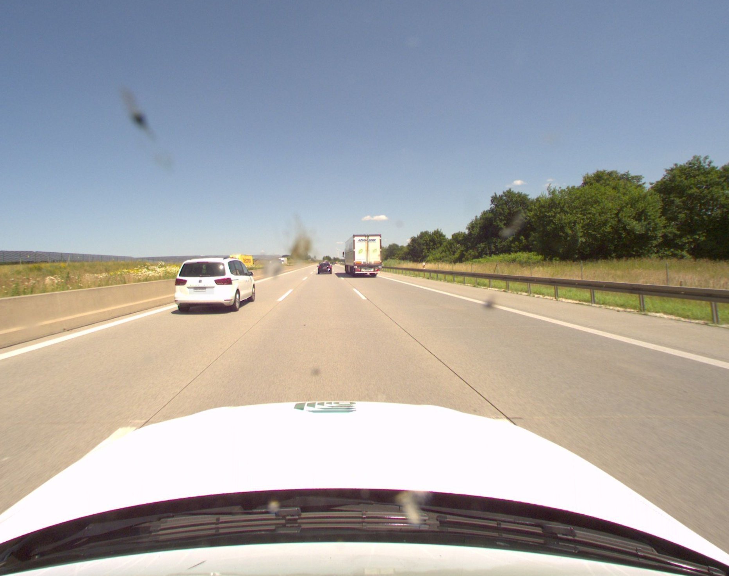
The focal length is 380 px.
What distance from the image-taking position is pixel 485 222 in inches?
2908

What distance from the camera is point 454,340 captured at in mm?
7396

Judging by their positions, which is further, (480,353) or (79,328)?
(79,328)

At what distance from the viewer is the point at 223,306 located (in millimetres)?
10052

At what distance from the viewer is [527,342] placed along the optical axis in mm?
7348

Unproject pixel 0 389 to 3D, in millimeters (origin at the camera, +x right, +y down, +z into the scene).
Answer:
(-4462, 1235, 4233)

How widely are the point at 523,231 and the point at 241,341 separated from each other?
195ft

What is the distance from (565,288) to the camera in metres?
17.5

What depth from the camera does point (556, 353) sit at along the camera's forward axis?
6.52 metres

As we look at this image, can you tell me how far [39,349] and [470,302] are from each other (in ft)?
40.6

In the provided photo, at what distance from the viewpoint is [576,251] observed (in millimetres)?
37364

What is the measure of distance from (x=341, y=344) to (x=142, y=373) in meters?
3.28

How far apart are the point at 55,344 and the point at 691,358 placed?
34.7 feet

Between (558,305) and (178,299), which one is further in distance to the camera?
(558,305)

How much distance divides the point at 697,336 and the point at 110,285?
14.0 metres

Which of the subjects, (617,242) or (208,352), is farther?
(617,242)

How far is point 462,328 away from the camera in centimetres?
873

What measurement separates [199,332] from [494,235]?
2820 inches

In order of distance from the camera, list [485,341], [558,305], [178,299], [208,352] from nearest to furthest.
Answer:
[208,352] → [485,341] → [178,299] → [558,305]

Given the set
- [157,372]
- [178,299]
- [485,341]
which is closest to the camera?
[157,372]

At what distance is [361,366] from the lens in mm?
5550

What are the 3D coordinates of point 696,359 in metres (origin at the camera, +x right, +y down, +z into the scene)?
(4.78, 0.99, 6.28)

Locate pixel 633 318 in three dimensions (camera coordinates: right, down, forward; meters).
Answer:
(6.54, 0.68, 10.33)
